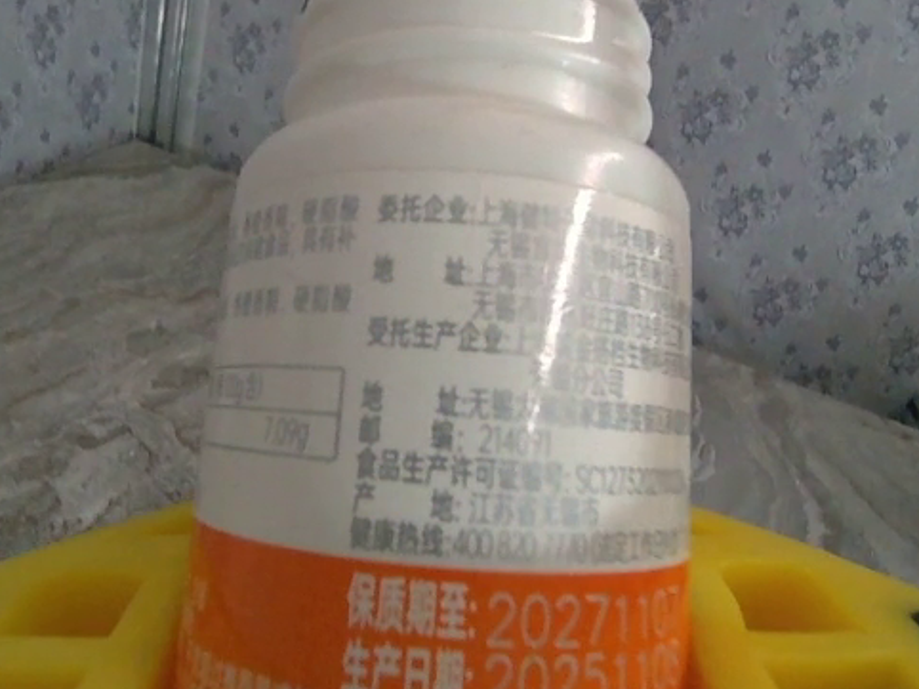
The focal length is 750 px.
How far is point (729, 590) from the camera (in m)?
0.064
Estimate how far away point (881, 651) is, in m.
0.055
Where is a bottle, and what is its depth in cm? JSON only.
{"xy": [443, 510], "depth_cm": 5.0}
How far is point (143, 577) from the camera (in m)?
0.068
